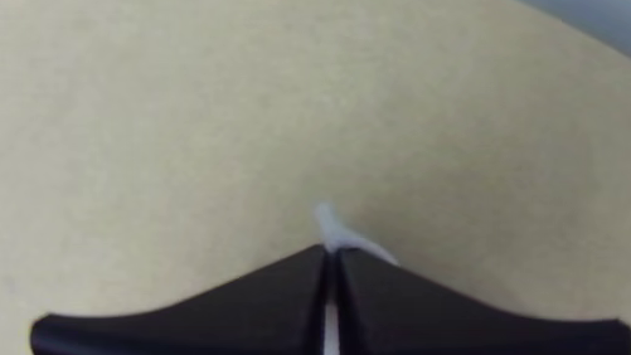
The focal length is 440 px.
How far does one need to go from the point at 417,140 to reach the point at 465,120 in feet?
0.069

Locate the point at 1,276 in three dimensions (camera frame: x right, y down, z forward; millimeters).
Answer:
(-133, 45, 146)

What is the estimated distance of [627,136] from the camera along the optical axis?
157 millimetres

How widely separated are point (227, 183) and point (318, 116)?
4.1 cm

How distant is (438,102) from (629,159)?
0.307 feet

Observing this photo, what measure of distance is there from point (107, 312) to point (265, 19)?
0.424 ft

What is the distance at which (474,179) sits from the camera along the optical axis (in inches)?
6.05

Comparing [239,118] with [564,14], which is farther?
[564,14]

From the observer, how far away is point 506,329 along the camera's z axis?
4.8 cm

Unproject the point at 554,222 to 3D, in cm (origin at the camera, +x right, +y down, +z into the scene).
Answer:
(9.3, 1.9, 15.1)

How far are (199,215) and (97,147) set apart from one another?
50mm

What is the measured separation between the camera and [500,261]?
0.149 m

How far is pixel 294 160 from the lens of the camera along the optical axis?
15.4 cm

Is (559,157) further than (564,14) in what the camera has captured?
No

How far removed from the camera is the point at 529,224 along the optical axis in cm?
15.1

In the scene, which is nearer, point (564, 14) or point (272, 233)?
point (272, 233)

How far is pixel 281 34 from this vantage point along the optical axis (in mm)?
162

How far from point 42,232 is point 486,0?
0.210m

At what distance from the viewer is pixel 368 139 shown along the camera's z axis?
6.13 inches

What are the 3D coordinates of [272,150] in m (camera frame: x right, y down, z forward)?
(-0.015, -0.010, 0.155)

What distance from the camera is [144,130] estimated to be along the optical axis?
156 mm
